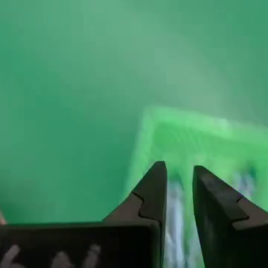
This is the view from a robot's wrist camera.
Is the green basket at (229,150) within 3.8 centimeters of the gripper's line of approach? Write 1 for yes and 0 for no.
0
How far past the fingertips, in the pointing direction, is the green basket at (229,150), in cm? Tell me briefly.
About 9.5 centimeters along the axis.
